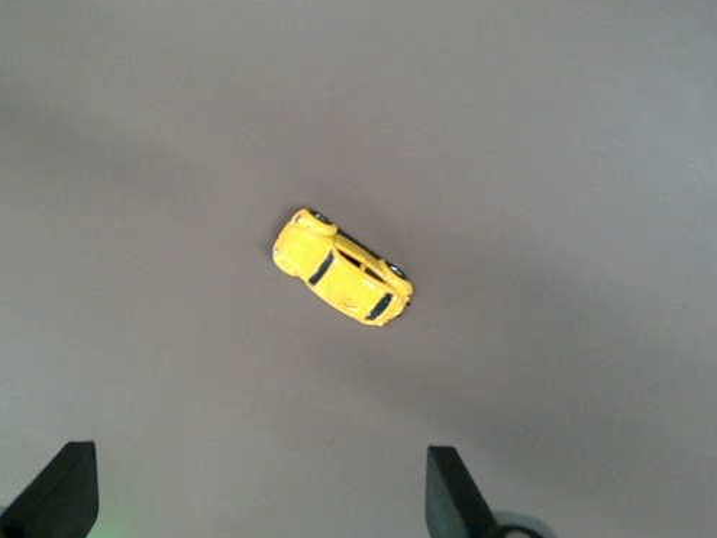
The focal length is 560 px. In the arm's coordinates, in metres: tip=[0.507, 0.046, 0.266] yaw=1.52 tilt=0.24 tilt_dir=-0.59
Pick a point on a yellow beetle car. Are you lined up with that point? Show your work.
Yellow beetle car: pixel (315, 251)
Going straight down, the gripper lands at: (327, 227)
Error right in the image ≈ -0.007 m
Error up in the image ≈ -0.014 m
Image right, in the arm's axes = (cos(yaw), sin(yaw)) = (cos(1.52), sin(1.52)) = (0.051, 0.999)
Image up, in the arm's axes = (-sin(yaw), cos(yaw)) = (-0.999, 0.051)
Move = error right × image right + error up × image up = -0.007 × (0.051, 0.999) + (-0.014) × (-0.999, 0.051) = (0.014, -0.008) m
Target = tip + move = (0.507, 0.046) + (0.014, -0.008) = (0.521, 0.038) m
Distance to move = √(0.014² + (-0.008)²) = 0.016 m
Lined up (within 0.02 m)? 0.016 < 0.02, so yes
